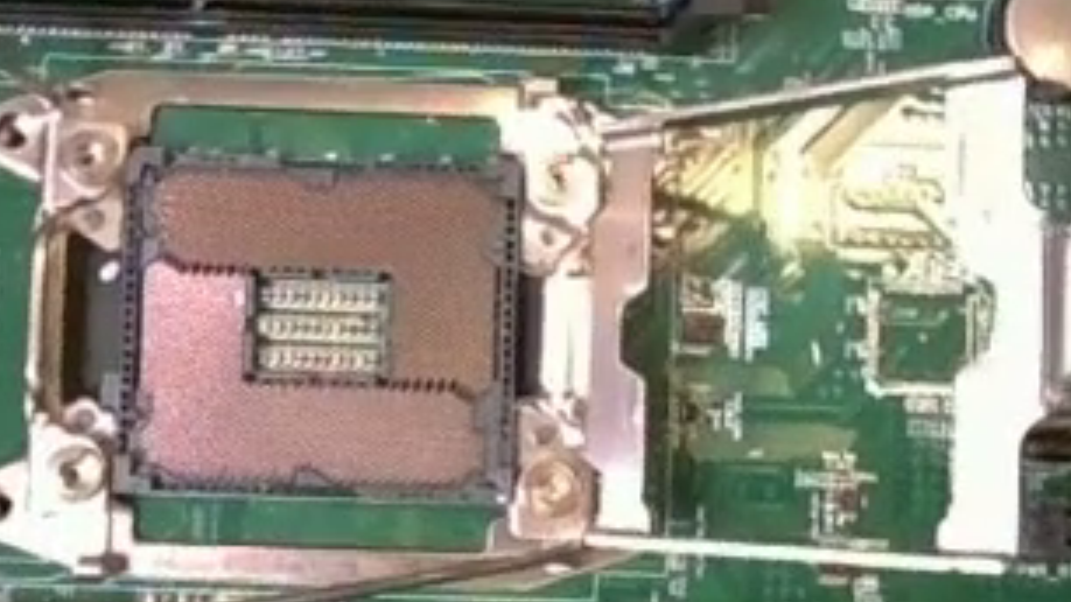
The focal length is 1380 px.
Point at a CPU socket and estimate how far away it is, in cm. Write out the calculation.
Position in the image: (260, 327)
Endpoints: (28, 320), (616, 341)
Size in pixels = sqrt((616 - 28)**2 + (341 - 320)**2) = 588 px
True size ~ 8.6 cm
Depth = focal length * true size / size in pixels = 1380 * 8.6 / 588 = 20.2 cm
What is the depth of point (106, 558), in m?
0.204
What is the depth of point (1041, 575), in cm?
20.9
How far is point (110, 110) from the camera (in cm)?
20.8
